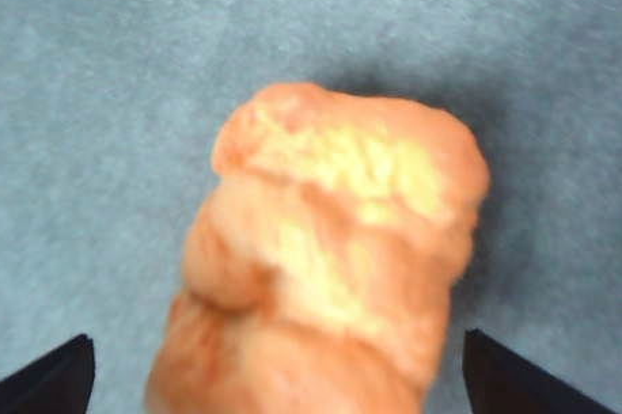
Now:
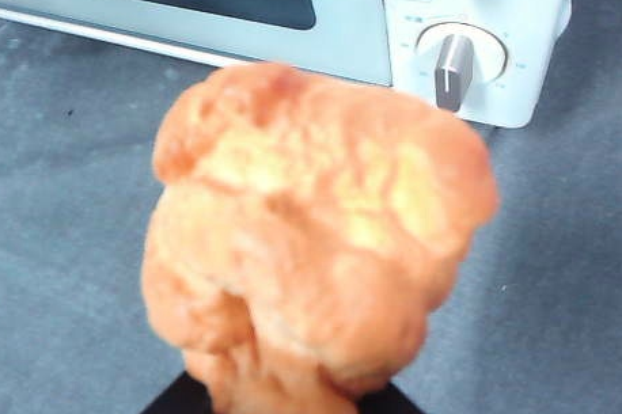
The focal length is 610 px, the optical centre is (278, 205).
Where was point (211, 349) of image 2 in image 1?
moved
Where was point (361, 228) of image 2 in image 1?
moved
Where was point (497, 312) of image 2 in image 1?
[575, 12]
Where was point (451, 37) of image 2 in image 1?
out of view
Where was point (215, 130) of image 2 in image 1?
moved
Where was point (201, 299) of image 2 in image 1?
moved
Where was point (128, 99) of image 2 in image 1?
out of view
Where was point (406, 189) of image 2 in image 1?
moved
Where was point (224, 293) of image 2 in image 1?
moved
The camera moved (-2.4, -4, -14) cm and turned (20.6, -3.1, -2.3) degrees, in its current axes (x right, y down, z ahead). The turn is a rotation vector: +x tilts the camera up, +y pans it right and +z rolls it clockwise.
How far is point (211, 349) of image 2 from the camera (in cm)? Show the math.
Same point in image 1: it moved, so can't triangulate
Depth ≈ 8.6 cm
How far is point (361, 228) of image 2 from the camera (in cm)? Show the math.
Same point in image 1: it moved, so can't triangulate
Depth ≈ 8.4 cm
